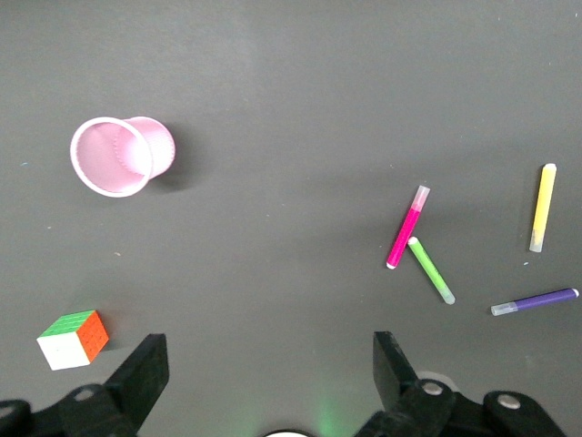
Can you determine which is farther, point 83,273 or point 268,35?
point 83,273

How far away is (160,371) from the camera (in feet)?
0.476

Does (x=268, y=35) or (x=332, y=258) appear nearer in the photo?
(x=268, y=35)

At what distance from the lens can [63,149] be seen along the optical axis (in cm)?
48.7

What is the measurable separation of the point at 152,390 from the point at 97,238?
1.522 feet

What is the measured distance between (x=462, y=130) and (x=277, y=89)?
0.258 metres

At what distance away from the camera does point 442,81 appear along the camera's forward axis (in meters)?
0.460

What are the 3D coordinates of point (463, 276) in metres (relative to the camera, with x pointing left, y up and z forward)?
(-0.268, -0.085, 0.555)

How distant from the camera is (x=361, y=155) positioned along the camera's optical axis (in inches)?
19.36

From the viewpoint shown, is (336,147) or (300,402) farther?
(300,402)

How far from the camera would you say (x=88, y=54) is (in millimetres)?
448

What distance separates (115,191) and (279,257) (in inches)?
9.68

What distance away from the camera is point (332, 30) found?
0.440 meters

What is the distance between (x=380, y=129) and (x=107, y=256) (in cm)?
44.7

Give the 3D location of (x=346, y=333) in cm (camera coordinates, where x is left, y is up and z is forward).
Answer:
(-8.7, -18.6, 58.9)

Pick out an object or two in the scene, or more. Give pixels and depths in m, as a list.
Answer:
- small colour cube (74, 340): 0.521 m
- pale pink cup (123, 155): 0.485 m

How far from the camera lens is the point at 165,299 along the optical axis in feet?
1.855

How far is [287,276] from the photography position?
553 millimetres
